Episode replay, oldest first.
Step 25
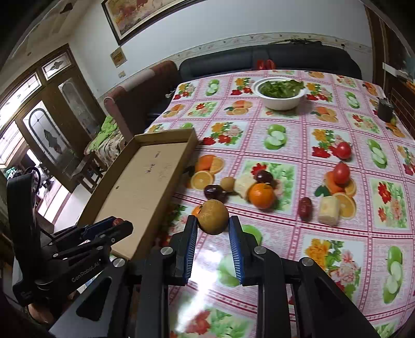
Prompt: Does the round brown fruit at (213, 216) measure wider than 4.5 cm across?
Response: No.

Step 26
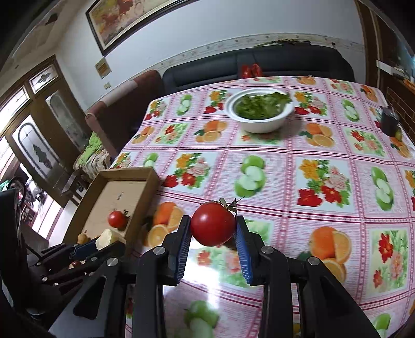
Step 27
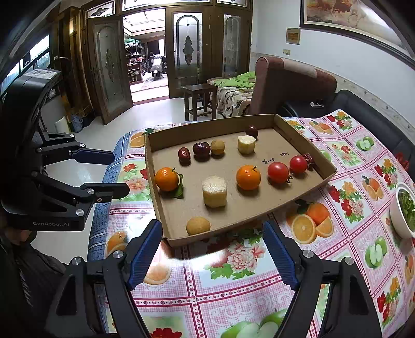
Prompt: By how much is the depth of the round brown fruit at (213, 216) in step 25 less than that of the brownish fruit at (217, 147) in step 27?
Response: 15.1 cm.

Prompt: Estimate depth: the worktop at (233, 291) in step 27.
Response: 14.2 cm.

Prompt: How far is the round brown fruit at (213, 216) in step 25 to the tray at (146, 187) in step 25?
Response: 23.8 cm.

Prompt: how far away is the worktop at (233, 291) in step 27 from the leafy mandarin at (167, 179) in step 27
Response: 16.2 cm.

